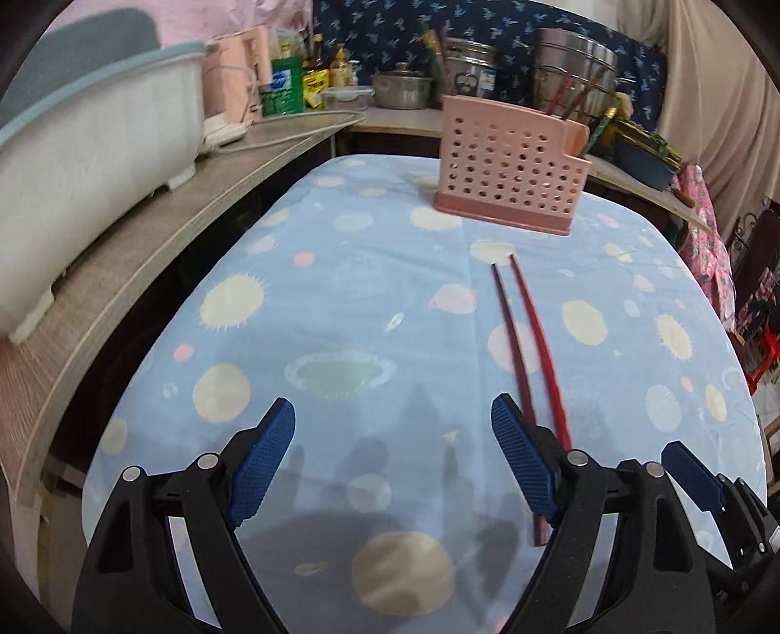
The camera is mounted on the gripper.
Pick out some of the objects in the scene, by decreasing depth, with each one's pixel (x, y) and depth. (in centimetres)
yellow sauce bottle: [341, 69]; 76.5 cm
yellow sauce bottle: [316, 79]; 72.5 cm
stainless steel pot: [402, 88]; 68.1 cm
clear plastic container: [355, 98]; 65.6 cm
green bottle: [284, 95]; 55.1 cm
pink plastic basket: [513, 165]; 28.6 cm
red chopstick: [563, 434]; 16.0 cm
red chopstick: [541, 531]; 12.1 cm

